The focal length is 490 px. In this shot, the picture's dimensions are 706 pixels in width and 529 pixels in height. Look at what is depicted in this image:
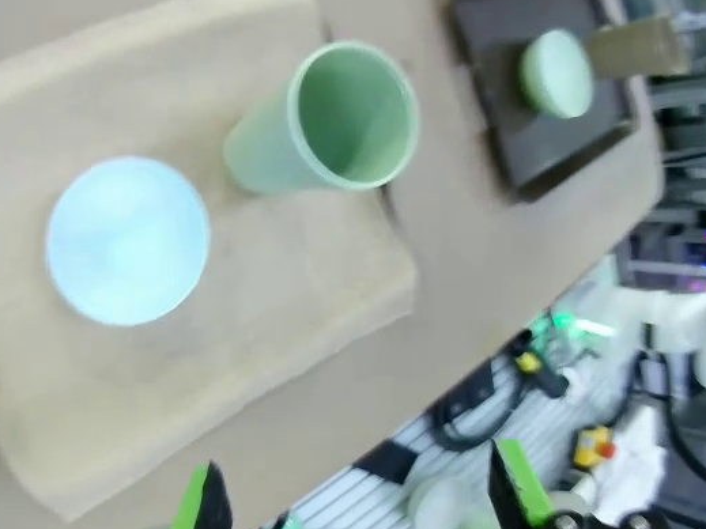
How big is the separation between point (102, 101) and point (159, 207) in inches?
3.94

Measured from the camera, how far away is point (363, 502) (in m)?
0.725

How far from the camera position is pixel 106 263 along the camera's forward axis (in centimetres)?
32.2

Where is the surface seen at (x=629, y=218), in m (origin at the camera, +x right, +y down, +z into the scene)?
(0.543, -0.095, 0.867)

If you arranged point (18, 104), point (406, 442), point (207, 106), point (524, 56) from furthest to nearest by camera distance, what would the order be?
point (406, 442), point (524, 56), point (207, 106), point (18, 104)

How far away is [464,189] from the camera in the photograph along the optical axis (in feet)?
1.996

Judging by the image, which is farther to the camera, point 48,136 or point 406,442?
point 406,442

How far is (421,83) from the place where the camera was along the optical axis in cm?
55.0

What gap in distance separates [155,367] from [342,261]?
20.2cm

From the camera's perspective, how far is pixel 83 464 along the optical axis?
1.108ft

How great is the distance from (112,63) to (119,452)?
0.317 meters

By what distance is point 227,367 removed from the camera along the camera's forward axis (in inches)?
16.44

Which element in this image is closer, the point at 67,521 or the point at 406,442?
the point at 67,521

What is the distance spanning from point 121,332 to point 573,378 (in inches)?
36.19

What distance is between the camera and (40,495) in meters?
0.311

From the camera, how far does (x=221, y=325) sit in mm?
413

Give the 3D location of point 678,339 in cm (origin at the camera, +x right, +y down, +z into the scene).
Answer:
(64.3, 13.8, 82.1)

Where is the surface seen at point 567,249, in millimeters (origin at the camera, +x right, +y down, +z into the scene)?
(355, -27, 765)

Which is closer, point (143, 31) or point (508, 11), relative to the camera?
point (143, 31)

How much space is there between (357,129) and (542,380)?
0.757m

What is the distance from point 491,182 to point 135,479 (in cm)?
54.5

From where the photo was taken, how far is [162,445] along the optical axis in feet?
1.258

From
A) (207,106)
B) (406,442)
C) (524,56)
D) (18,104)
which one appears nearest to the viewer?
(18,104)
